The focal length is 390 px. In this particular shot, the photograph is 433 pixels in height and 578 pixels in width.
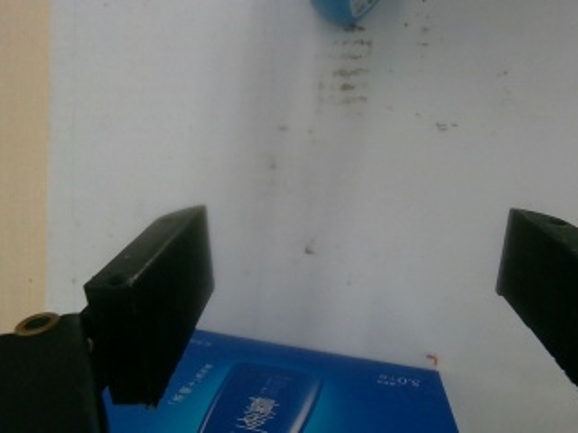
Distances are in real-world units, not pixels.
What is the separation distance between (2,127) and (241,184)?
9.41 inches

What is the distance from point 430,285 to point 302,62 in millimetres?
207

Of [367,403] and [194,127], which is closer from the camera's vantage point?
[367,403]

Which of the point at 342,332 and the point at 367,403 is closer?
the point at 367,403

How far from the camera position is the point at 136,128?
1.147 ft

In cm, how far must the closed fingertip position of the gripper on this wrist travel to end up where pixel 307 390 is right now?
19.4

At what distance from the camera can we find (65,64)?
35.9cm

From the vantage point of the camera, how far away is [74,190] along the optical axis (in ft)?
1.21

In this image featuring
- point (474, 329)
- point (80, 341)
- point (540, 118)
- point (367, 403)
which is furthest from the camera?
point (474, 329)

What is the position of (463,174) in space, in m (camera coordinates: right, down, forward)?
(0.136, -0.033, 0.295)

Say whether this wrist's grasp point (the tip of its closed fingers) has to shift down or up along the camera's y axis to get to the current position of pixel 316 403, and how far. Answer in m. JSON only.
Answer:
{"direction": "down", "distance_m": 0.116}

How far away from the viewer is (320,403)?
0.837 feet

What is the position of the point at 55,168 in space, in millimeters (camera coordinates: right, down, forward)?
(-214, -44, 372)

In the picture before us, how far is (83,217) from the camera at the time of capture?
36.9 centimetres

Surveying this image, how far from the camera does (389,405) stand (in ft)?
0.85

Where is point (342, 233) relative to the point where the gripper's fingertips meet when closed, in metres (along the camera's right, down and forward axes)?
(0.026, 0.008, 0.207)

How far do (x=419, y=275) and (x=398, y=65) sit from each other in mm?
166

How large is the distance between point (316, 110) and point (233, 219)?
0.374ft

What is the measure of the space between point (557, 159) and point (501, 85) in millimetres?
70

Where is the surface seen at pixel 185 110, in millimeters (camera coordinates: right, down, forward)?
(-88, -90, 338)

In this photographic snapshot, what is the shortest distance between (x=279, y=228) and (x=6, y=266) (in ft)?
0.92

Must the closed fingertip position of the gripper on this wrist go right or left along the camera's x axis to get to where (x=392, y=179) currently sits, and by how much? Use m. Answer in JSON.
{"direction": "right", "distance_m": 0.065}

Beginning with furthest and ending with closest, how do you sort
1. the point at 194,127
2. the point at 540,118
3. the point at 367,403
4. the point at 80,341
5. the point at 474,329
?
the point at 194,127
the point at 474,329
the point at 540,118
the point at 367,403
the point at 80,341

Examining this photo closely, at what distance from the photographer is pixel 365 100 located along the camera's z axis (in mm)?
306

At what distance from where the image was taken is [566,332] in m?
0.08

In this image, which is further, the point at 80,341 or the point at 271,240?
the point at 271,240

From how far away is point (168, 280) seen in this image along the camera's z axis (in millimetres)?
80
